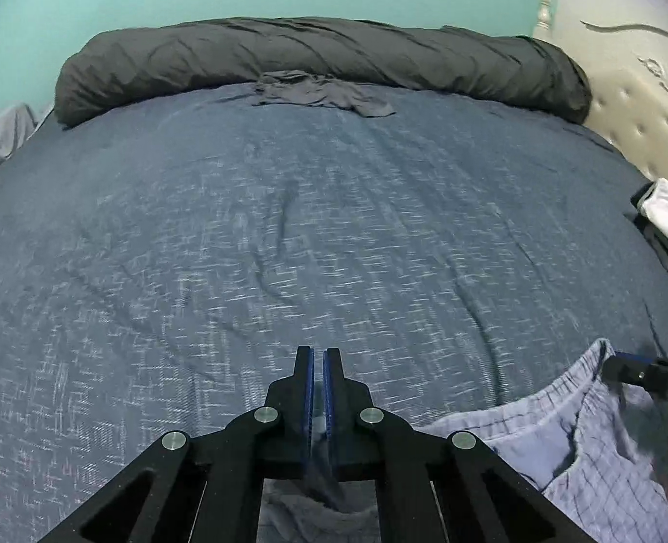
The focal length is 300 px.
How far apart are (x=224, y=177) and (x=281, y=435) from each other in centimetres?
28.8

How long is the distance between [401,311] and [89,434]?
0.710ft

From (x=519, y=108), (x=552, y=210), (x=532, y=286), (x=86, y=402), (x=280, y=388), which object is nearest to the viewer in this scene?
(x=280, y=388)

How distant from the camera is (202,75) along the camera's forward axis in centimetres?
54.5

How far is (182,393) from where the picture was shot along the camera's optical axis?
14.3cm

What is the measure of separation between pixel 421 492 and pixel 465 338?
0.157 meters

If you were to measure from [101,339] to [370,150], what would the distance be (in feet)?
1.194

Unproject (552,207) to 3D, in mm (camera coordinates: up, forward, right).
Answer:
(91, 337, 310)

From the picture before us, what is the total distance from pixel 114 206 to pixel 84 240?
0.185 feet

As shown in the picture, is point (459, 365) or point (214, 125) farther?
point (214, 125)

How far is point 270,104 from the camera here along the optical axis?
19.38 inches

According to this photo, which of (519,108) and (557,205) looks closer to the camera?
(557,205)

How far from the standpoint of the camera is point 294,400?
83mm

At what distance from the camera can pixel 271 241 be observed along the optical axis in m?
0.233

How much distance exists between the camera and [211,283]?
197 mm

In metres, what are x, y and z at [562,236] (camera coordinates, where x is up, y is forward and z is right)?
(0.044, 0.290, 0.281)

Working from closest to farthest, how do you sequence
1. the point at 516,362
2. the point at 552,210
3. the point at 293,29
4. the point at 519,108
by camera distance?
the point at 516,362 < the point at 552,210 < the point at 293,29 < the point at 519,108

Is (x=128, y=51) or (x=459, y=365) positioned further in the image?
(x=128, y=51)

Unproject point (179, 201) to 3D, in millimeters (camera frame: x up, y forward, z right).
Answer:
(70, 263, -151)

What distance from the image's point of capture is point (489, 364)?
6.86 inches

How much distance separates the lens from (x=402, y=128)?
0.460m

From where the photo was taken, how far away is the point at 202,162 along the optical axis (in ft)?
1.048

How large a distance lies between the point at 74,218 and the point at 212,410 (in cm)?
28.3
